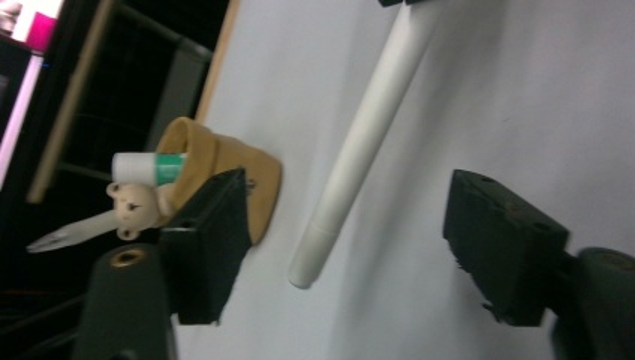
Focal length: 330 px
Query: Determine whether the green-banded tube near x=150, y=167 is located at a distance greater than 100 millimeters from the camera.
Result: Yes
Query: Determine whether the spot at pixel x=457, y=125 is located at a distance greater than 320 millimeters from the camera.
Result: No
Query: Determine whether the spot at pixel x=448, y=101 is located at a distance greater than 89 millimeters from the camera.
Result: Yes
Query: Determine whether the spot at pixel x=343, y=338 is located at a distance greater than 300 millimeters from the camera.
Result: No
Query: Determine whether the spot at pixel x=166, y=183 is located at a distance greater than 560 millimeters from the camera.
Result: No
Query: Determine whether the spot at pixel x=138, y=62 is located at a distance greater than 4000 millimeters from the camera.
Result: No
